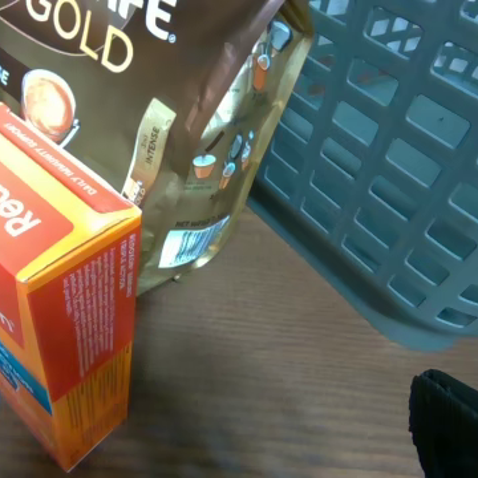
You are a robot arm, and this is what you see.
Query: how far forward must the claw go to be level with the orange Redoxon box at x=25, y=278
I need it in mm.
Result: Roughly 12 mm ahead of the tips.
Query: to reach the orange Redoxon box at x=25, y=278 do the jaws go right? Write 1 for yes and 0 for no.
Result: 0
